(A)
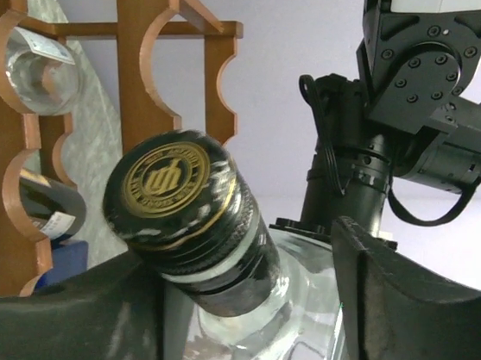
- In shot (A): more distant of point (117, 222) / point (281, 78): Point (281, 78).
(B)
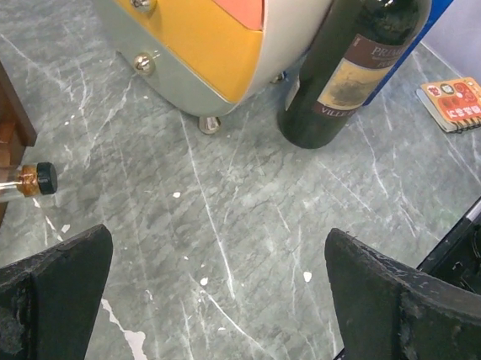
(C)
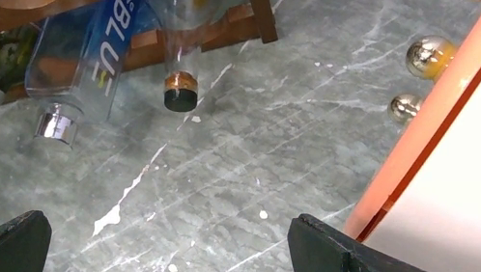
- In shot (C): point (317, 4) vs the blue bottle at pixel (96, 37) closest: The blue bottle at pixel (96, 37).
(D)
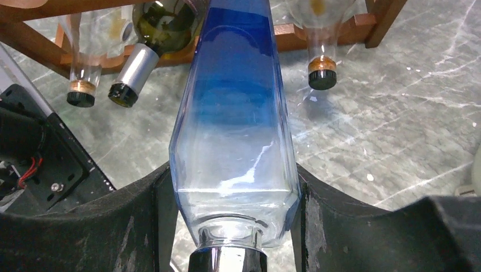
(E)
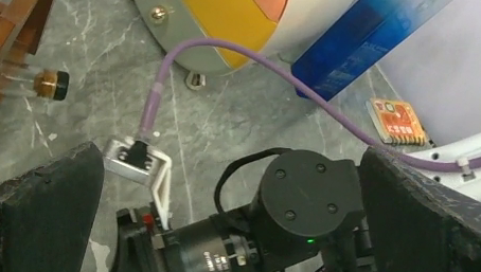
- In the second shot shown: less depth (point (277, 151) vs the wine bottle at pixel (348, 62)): The wine bottle at pixel (348, 62).
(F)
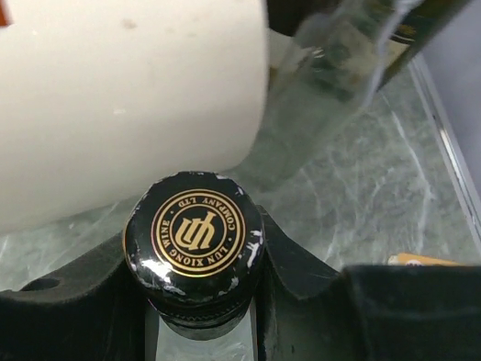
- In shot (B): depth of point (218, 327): 33.1 centimeters.
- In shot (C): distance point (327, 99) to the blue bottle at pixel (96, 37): 20.9 centimeters.
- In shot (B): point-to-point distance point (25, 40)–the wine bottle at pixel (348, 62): 37.6 centimeters.
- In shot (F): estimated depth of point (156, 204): 9.3 centimeters.
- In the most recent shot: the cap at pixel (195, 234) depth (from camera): 8.9 centimeters.
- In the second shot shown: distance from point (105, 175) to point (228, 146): 14.1 centimeters.
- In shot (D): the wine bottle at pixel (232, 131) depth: 12.2 centimeters.
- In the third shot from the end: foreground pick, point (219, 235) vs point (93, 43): Point (219, 235).
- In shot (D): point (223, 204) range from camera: 10.5 centimeters.
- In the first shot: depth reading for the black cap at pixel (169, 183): 7.8 centimeters.
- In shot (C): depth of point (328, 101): 38.6 centimeters.
